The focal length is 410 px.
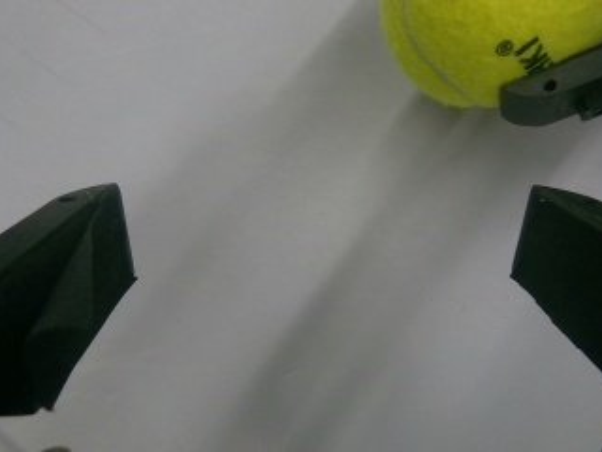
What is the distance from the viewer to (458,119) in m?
0.181

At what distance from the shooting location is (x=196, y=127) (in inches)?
7.43

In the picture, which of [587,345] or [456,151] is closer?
[587,345]

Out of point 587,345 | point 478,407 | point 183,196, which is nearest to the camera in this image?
point 587,345

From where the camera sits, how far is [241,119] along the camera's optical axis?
7.39 inches

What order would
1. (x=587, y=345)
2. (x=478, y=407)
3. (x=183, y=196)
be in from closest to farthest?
(x=587, y=345)
(x=478, y=407)
(x=183, y=196)

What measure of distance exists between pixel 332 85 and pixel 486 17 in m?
0.091

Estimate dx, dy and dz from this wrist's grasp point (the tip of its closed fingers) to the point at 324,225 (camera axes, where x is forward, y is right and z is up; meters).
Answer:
(0.070, 0.004, -0.004)

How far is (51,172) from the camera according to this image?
0.190m

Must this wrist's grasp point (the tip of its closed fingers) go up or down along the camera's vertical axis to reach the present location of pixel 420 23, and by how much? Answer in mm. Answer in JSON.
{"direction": "up", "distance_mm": 52}

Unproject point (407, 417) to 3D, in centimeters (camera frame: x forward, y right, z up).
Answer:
(16.3, 4.3, -7.7)

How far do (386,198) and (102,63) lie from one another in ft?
0.492

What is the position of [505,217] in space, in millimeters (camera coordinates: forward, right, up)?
(173, 87, 4)

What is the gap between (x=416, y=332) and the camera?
16.8cm

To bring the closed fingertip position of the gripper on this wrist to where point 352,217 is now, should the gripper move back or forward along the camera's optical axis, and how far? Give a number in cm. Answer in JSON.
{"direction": "forward", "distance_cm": 7.0}

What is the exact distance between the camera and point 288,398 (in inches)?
6.60

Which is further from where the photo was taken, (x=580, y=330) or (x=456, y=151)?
(x=456, y=151)

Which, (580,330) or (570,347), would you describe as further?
(570,347)

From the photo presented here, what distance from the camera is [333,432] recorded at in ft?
0.539

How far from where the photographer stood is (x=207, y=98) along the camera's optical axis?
19.0cm

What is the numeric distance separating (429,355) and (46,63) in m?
0.224

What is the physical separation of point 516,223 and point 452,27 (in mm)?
97

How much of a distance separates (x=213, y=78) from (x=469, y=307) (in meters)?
0.153

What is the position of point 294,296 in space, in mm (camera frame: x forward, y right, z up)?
(174, -3, -30)

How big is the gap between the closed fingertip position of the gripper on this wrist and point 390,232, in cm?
7.5

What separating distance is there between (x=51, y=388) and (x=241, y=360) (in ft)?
0.363

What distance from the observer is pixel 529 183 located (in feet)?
0.572
